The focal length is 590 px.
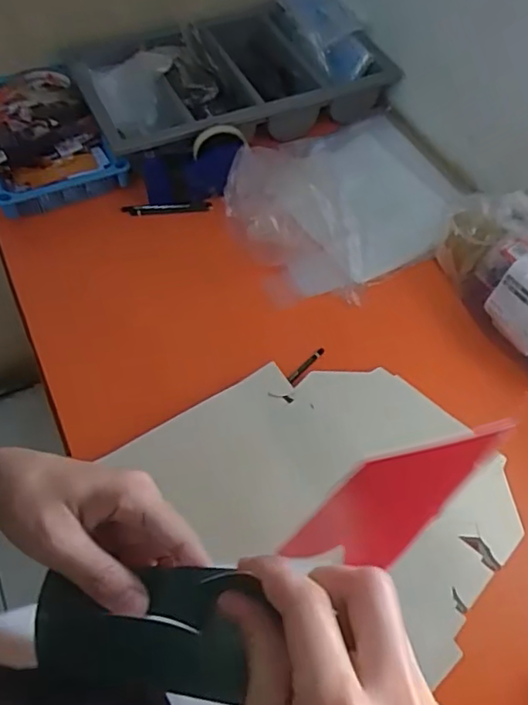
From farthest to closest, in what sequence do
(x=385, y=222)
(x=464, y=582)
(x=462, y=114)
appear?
(x=462, y=114) > (x=385, y=222) > (x=464, y=582)

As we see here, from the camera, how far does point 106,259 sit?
37.17 inches

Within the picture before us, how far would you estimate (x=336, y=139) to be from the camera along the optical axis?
1007 mm

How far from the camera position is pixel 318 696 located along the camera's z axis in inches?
7.44

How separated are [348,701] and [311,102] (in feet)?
3.13

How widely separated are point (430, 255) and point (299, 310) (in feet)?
0.71

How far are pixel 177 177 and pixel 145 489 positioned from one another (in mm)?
718

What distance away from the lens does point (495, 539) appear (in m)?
0.64

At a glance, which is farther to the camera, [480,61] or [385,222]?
[480,61]

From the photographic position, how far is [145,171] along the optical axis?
0.92 metres

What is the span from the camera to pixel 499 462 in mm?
672

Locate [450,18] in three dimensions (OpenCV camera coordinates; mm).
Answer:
(339, -608, 1070)

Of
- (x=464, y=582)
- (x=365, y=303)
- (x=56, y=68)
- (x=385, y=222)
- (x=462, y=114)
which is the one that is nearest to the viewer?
(x=464, y=582)

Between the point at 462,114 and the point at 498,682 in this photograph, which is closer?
the point at 498,682

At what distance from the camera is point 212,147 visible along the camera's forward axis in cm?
89.7

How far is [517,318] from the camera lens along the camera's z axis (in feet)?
2.37

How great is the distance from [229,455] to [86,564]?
0.44 m

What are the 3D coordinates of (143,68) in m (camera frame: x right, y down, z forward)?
(-0.202, -0.479, 1.004)

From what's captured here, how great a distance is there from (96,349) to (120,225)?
203 mm

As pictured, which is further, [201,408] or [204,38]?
[204,38]

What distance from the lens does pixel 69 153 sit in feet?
3.19

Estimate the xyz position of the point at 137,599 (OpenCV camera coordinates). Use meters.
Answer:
(-0.058, 0.114, 0.273)

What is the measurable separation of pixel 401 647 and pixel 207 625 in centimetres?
9.7
